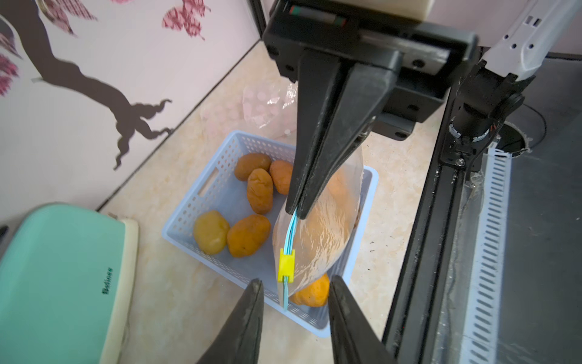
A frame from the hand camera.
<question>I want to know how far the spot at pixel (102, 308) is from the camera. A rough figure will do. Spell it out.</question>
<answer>Thirty-five centimetres</answer>
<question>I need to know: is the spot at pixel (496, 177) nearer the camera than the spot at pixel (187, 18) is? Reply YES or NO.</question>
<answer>YES</answer>
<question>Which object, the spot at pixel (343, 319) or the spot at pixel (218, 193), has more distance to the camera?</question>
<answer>The spot at pixel (218, 193)</answer>
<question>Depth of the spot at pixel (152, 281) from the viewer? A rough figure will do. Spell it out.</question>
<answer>Forty-two centimetres</answer>
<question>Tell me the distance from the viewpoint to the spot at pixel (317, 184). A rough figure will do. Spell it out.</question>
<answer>Eleven centimetres</answer>
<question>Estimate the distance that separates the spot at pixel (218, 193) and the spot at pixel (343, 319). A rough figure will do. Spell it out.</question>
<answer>Forty-five centimetres</answer>
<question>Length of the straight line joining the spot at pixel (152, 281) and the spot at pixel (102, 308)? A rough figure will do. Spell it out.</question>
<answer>Eight centimetres</answer>
